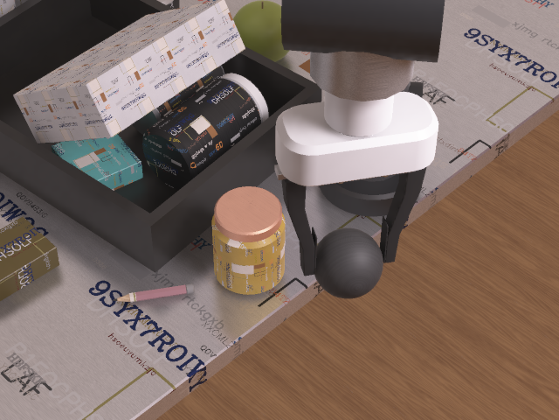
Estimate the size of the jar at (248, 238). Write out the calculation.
Actual size ≈ 11.8 cm
Edge pixels: (248, 186), (248, 294)
Size in pixels = 294 − 186 = 108 px
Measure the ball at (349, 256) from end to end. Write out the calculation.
Actual size ≈ 5.5 cm
Edge pixels: (346, 298), (352, 229)
Size in pixels = √((352 − 346)² + (298 − 229)²) = 69 px
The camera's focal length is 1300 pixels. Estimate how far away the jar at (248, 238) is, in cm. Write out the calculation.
Distance from the camera = focal length × actual size / size in pixels = 1300 × 11.8 / 108 = 142.0 cm
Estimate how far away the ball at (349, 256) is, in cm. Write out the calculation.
Distance from the camera = focal length × actual size / size in pixels = 1300 × 5.5 / 69 = 103.6 cm
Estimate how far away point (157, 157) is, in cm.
151.8
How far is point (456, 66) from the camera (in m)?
1.71
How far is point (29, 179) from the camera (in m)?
1.53
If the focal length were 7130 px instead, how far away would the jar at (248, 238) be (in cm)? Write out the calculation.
Distance from the camera = focal length × actual size / size in pixels = 7130 × 11.8 / 108 = 779.0 cm
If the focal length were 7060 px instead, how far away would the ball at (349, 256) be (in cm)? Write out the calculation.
Distance from the camera = focal length × actual size / size in pixels = 7060 × 5.5 / 69 = 562.8 cm
